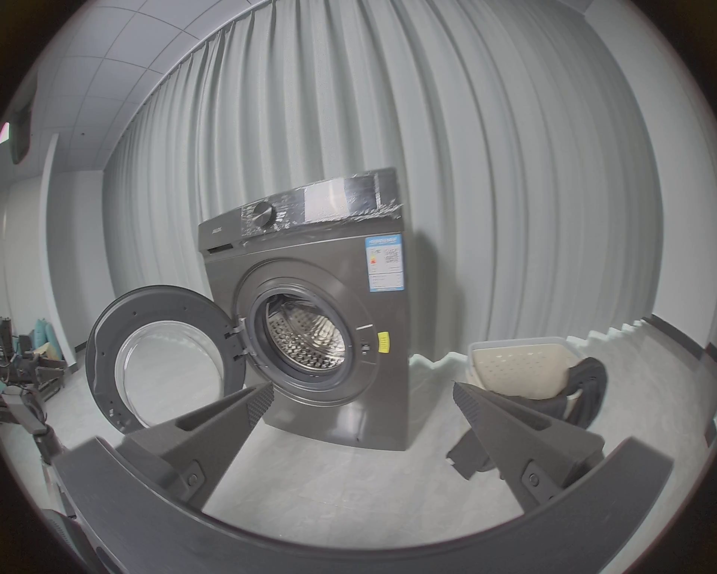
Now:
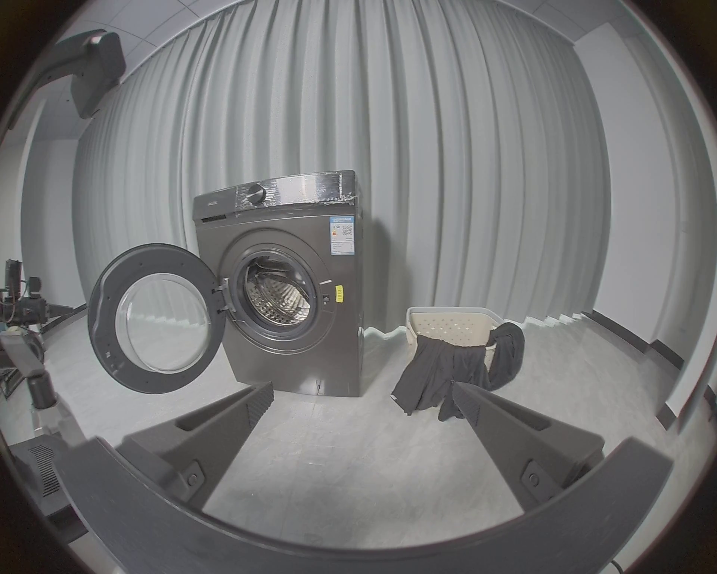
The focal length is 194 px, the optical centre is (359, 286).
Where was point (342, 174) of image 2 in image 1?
[378, 174]
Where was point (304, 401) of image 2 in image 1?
[340, 453]
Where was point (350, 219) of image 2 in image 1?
[394, 239]
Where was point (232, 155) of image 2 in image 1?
[249, 172]
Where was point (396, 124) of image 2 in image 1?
[429, 116]
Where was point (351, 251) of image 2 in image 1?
[398, 285]
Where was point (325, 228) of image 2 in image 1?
[360, 254]
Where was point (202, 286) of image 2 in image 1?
[212, 331]
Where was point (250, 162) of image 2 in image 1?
[270, 177]
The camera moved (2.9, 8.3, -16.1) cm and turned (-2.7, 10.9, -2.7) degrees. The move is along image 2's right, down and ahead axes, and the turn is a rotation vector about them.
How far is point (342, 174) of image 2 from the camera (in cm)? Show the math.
In image 1: (378, 174)
Lens distortion: too large to triangulate
Estimated depth ≈ 49.2 cm
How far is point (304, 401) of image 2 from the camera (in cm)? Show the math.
In image 1: (340, 453)
Lens distortion: too large to triangulate
Estimated depth ≈ 73.3 cm
